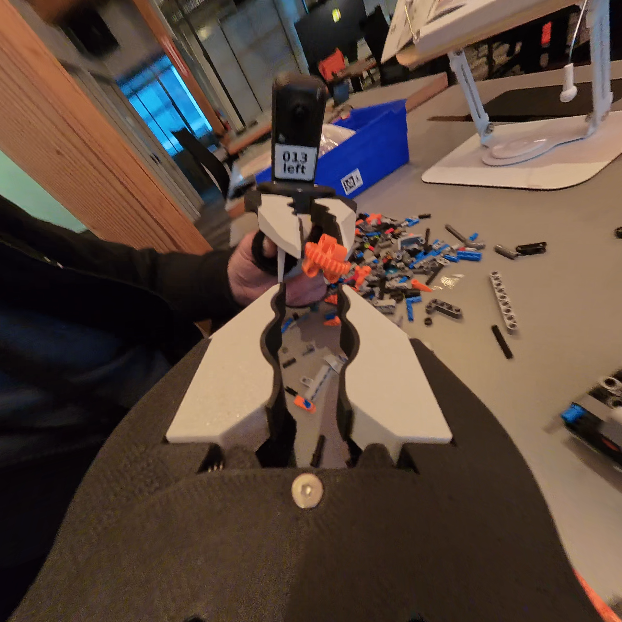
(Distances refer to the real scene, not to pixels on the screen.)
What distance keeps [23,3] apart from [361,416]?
6.074 metres

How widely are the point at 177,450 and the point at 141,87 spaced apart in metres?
7.171

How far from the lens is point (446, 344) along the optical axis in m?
0.228

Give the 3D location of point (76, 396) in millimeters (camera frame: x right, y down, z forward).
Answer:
(-217, 79, 242)

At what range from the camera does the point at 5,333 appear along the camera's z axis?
22.1cm

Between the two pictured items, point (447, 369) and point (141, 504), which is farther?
point (447, 369)

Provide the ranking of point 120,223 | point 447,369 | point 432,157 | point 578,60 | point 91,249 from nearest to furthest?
point 447,369 < point 91,249 < point 432,157 < point 120,223 < point 578,60

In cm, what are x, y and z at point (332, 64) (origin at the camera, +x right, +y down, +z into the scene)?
(37.2, -419.0, 444.4)

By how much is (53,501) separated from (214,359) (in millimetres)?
210

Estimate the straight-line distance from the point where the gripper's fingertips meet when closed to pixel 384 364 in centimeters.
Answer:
8.0

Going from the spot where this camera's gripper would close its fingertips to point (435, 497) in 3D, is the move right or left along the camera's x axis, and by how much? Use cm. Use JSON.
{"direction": "right", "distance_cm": 2.3}

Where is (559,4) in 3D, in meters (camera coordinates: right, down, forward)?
(0.221, -0.272, 0.232)

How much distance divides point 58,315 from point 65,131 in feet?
1.868

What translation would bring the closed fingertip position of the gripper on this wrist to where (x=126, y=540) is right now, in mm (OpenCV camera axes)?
(-31, 53, -109)

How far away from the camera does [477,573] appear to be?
40mm

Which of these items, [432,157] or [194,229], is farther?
[194,229]

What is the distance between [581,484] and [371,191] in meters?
0.496

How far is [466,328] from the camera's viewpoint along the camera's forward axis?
0.230 meters

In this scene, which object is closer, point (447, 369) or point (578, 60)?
point (447, 369)

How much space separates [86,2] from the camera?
3.605m

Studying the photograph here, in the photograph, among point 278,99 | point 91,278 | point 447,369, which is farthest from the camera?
point 91,278

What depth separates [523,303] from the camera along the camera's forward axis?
221mm

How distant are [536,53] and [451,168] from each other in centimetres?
256.6

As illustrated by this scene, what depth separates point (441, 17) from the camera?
307 millimetres

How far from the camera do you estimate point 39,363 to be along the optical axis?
231mm

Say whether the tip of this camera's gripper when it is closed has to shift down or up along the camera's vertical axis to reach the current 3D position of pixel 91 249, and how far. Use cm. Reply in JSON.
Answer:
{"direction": "up", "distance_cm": 6.6}

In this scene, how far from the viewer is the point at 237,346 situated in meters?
0.089
